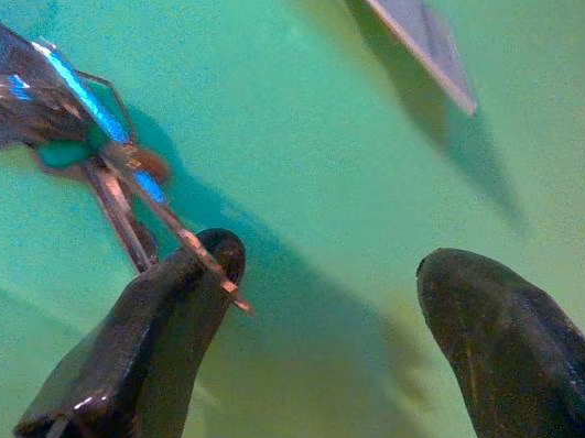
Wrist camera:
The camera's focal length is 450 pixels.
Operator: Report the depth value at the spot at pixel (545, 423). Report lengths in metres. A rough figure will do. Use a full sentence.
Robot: The distance from the camera to the spot at pixel (545, 423) is 0.06 metres.
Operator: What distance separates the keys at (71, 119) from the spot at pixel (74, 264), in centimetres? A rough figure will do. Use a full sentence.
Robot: The keys at (71, 119) and the spot at pixel (74, 264) are 3 centimetres apart.
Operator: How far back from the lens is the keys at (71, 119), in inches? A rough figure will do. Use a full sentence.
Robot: The distance between the lens and the keys at (71, 119) is 3 inches.
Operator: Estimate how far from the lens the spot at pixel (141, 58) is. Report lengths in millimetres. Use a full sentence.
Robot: The distance from the camera to the spot at pixel (141, 58) is 102 millimetres.
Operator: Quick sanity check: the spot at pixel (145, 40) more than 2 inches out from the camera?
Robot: Yes.
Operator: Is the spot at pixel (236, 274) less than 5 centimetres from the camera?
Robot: No.
